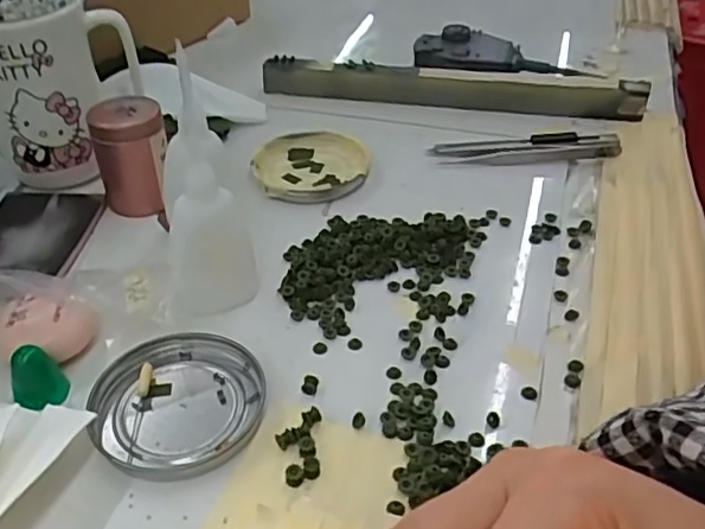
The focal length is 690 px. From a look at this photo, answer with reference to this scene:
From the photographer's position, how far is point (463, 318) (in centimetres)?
36.7

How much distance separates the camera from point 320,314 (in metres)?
0.365

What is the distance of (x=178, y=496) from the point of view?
0.926 feet

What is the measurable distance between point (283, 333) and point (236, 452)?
7.7 cm

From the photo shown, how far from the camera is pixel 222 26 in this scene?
687 mm

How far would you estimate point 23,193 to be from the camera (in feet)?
1.512

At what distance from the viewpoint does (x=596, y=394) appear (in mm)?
323

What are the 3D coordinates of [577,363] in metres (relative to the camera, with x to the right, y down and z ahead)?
(0.107, 0.047, 0.336)

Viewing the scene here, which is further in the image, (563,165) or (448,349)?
(563,165)

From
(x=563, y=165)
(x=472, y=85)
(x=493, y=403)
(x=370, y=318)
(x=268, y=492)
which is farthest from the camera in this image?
(x=472, y=85)

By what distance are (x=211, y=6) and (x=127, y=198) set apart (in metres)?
0.328

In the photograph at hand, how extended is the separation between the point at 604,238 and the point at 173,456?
271 millimetres

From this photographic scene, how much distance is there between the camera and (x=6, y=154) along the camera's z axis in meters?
0.447

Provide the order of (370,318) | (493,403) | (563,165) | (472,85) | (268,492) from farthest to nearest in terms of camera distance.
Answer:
(472,85) → (563,165) → (370,318) → (493,403) → (268,492)

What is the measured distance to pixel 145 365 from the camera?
1.087 feet

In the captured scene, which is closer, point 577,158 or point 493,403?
point 493,403

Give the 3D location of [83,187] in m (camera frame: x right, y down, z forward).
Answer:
(-0.181, -0.051, 0.458)

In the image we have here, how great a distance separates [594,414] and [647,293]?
0.090m

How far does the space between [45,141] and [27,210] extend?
0.046 m

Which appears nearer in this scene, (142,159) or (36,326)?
(36,326)

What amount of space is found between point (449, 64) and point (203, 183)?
29.9 cm

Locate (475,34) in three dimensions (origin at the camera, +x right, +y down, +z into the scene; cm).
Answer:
(10.3, -19.3, 58.7)

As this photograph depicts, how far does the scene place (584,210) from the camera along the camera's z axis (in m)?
0.440
